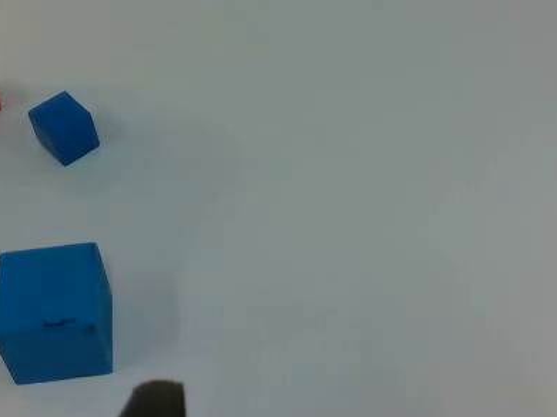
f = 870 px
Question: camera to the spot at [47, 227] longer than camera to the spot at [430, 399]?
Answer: yes

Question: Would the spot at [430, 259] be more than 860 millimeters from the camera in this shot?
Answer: no

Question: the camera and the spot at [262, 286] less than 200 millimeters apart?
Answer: no

